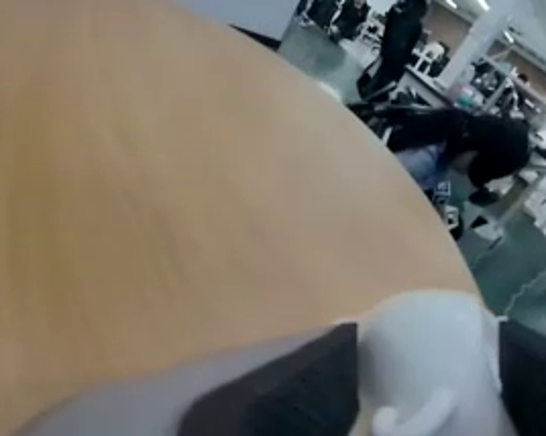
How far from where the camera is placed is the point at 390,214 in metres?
0.32

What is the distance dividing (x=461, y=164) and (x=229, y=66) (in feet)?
2.17

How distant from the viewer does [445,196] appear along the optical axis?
85.4cm

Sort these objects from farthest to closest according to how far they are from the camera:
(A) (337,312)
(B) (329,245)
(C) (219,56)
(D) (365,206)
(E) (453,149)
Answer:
1. (E) (453,149)
2. (C) (219,56)
3. (D) (365,206)
4. (B) (329,245)
5. (A) (337,312)

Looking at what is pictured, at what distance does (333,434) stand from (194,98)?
0.33m

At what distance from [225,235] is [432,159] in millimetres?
730

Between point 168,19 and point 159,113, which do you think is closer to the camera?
point 159,113

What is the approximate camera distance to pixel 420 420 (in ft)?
0.25

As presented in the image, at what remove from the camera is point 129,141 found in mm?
257

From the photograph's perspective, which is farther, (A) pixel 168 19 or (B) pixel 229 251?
(A) pixel 168 19

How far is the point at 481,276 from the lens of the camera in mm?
1403

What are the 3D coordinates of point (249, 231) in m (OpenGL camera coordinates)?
(-0.017, -0.010, -0.241)

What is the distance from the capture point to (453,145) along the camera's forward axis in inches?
28.53

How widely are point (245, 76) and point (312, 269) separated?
1.014ft

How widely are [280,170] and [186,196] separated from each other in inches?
3.90

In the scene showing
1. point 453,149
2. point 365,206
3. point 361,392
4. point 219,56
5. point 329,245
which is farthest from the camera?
point 453,149

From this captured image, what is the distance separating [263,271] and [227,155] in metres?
0.12

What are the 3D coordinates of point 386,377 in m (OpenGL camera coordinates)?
(0.031, -0.052, -0.090)

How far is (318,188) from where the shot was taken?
1.009 feet

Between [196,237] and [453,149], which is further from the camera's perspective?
[453,149]

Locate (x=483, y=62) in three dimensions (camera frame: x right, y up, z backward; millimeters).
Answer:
(1974, 1577, -2295)

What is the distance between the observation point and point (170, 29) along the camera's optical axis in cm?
43.3

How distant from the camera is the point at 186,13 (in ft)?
1.75
